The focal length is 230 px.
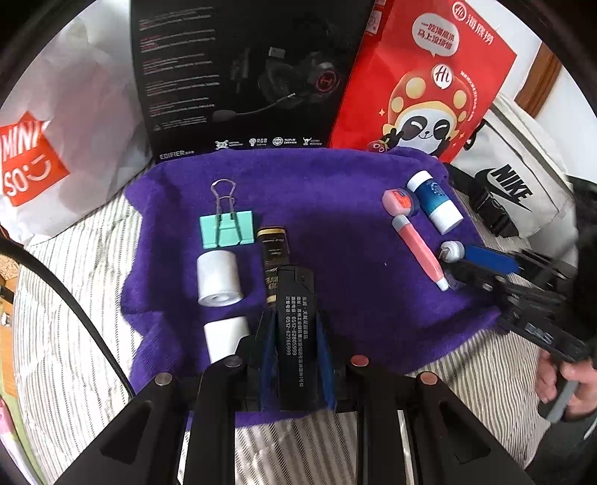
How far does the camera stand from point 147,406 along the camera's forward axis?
50 millimetres

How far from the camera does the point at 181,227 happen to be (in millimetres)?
173

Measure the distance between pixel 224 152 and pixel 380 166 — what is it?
0.167 meters

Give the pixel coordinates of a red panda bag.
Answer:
[429,82]

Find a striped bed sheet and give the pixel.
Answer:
[75,299]

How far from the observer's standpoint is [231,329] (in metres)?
0.129

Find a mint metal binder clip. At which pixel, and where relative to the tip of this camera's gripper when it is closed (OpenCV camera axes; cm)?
[227,230], offset (-5.3, -5.7, 4.3)

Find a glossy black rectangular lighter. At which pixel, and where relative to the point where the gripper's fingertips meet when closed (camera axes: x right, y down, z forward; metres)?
[295, 336], offset (0.001, 0.004, -0.020)

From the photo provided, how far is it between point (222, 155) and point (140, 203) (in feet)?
0.280

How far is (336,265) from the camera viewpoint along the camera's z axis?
0.623 ft

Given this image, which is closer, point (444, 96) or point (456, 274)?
point (456, 274)

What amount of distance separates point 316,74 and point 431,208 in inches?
7.41

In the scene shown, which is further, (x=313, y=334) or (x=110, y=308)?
(x=110, y=308)

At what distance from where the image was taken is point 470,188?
0.949 ft

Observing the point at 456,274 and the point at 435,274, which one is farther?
the point at 435,274

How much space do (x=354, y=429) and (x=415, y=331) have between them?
9.8 cm

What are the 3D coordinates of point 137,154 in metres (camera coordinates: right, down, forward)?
(-0.172, -0.114, 0.188)

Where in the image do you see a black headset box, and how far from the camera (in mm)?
(239, 75), 152 mm

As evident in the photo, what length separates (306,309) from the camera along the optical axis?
0.383ft

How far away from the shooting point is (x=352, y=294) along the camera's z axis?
18.0 centimetres

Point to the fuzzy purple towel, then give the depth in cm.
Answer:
[336,209], 21.8 cm

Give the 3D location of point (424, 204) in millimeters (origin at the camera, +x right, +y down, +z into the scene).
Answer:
(150, -63, 229)

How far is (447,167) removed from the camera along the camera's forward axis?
28.3 cm
